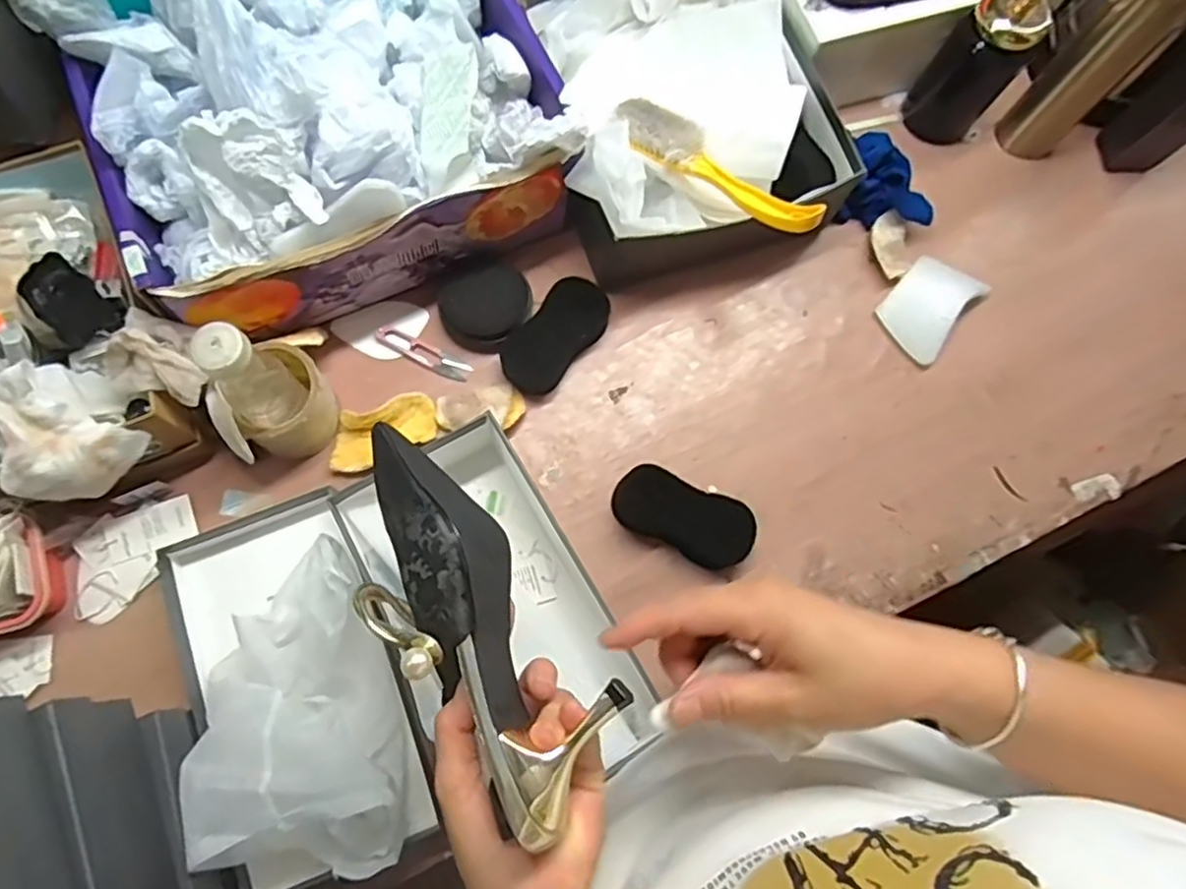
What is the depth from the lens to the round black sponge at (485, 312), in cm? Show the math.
Edges: (436, 303), (534, 303)
True size across the view ~ 9.8 cm
Apparent size = 534 - 436 = 98 px
Focal length ~ 680 px
Distance from the camera = focal length * true size / apparent size = 680 * 9.8 / 98 = 68.0 cm
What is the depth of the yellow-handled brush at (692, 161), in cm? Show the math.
Edges: (617, 108), (820, 225)
True size across the view ~ 21.8 cm
Apparent size = sqrt((820 - 617)**2 + (225 - 108)**2) = 234 px
Distance from the camera = focal length * true size / apparent size = 680 * 21.8 / 234 = 63.4 cm
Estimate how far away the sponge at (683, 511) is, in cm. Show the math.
Edges: (614, 488), (753, 548)
True size across the view ~ 14.1 cm
Apparent size = sqrt((753 - 614)**2 + (548 - 488)**2) = 151 px
Distance from the camera = focal length * true size / apparent size = 680 * 14.1 / 151 = 63.5 cm
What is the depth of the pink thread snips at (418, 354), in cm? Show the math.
Edges: (376, 331), (466, 375)
True size across the view ~ 10.2 cm
Apparent size = sqrt((466 - 376)**2 + (375 - 331)**2) = 100 px
Distance from the camera = focal length * true size / apparent size = 680 * 10.2 / 100 = 69.4 cm
